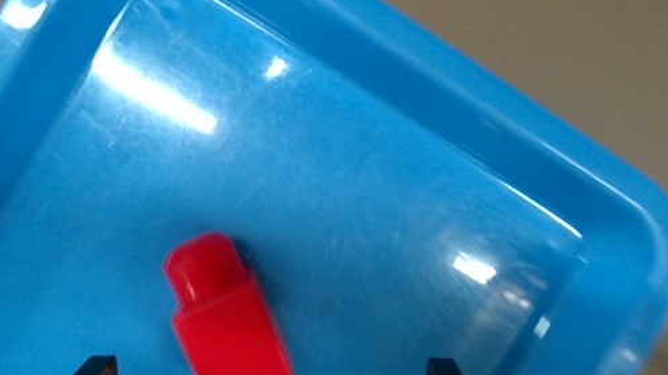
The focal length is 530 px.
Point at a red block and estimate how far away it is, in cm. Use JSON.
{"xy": [226, 324], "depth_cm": 18.2}
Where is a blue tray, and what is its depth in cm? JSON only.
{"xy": [409, 42], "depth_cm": 18.1}
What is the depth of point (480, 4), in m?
0.22
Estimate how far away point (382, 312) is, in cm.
21.9
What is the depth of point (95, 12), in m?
0.19
